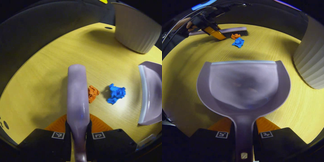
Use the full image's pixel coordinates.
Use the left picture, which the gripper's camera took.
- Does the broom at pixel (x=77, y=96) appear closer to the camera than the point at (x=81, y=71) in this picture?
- yes
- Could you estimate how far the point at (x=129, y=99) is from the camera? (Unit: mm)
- It's roughly 155 millimeters from the lens.
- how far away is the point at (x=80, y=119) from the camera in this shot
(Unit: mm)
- It's roughly 96 millimeters from the lens.
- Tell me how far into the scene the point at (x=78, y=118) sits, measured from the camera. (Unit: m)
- Maybe 0.097 meters.
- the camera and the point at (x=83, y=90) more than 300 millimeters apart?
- no
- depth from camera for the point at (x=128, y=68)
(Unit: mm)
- The camera is 189 millimeters from the point at (x=128, y=68).
